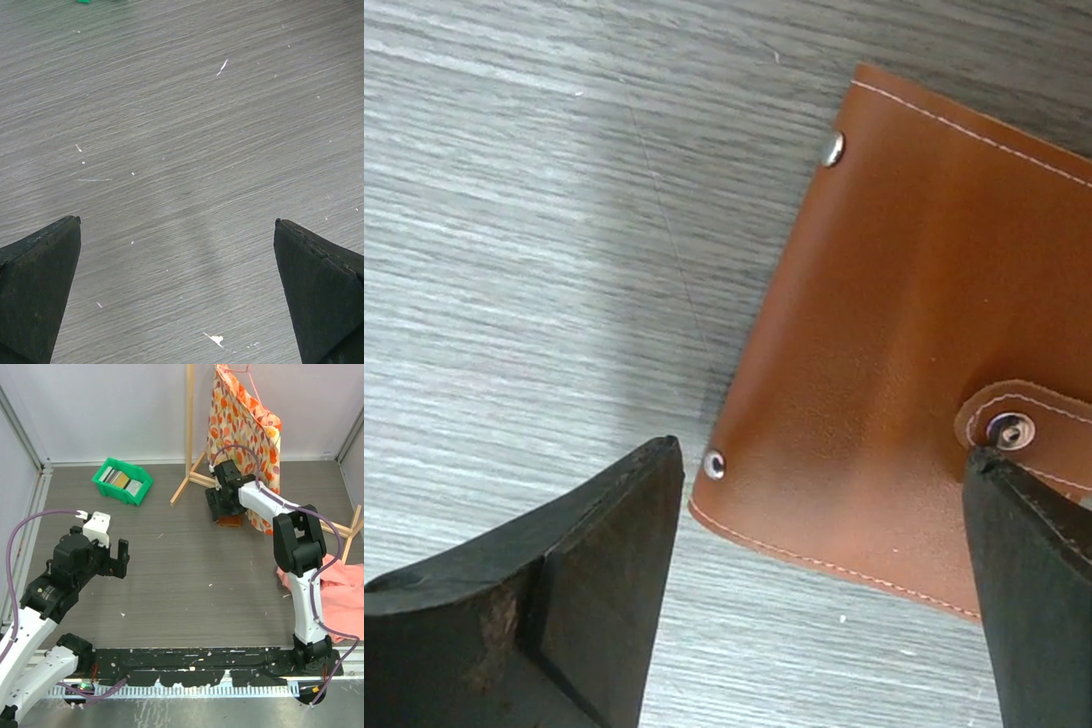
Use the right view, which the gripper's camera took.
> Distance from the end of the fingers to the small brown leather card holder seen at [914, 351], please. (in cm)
3.2 cm.
